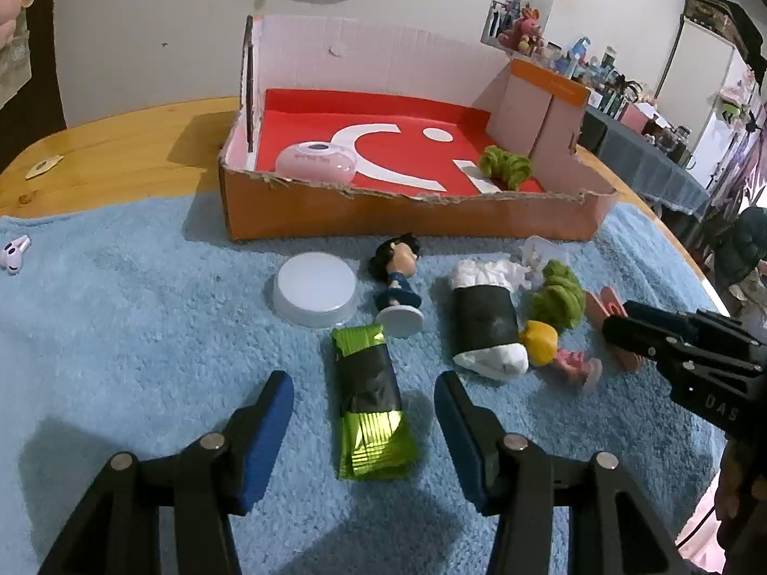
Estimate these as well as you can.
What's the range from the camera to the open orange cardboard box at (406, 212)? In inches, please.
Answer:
6.4in.
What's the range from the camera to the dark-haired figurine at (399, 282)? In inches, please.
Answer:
5.8in.
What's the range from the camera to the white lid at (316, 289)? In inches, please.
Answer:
5.7in.
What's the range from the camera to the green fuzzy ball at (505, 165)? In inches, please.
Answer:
9.4in.
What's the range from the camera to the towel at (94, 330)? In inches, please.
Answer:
4.7in.
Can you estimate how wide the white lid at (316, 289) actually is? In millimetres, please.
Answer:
37mm.
